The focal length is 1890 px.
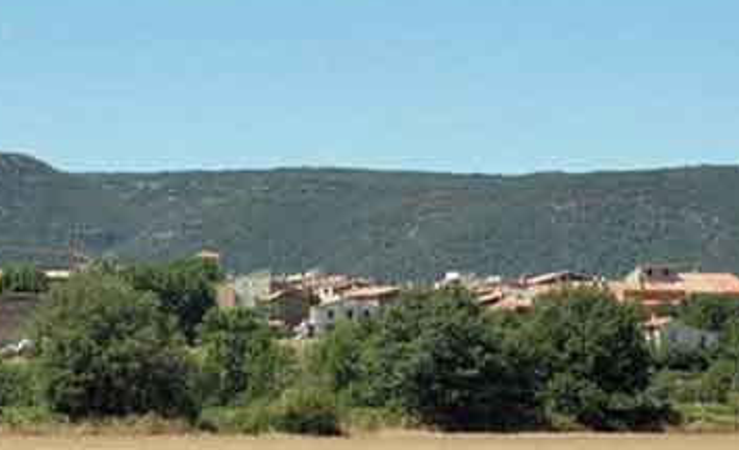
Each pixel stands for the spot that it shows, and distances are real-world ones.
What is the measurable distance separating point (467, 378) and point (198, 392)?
11236mm

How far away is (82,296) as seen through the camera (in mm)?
71169

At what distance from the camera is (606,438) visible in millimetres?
71854

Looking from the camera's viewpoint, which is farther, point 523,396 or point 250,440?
point 523,396

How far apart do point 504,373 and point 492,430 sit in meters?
2.40

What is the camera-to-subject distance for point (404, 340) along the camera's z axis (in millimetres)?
78623

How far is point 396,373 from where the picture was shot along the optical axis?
253ft

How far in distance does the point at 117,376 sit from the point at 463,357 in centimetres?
1454

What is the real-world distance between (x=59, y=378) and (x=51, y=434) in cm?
363

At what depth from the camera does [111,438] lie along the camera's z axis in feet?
216

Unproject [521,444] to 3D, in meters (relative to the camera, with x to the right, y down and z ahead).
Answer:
(5.29, 7.65, 65.66)

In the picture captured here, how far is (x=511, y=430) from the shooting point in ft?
251

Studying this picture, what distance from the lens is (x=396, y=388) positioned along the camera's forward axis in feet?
253

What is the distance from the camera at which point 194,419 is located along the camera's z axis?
70.8m

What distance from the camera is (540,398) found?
78.3m

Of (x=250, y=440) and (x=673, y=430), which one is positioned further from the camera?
(x=673, y=430)

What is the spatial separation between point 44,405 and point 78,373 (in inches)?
95.8

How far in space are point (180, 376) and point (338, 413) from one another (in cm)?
625

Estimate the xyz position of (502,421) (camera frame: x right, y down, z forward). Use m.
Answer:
(5.44, 8.04, 77.05)

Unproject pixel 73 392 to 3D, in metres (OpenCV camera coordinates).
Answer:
(-10.97, 6.22, 69.50)
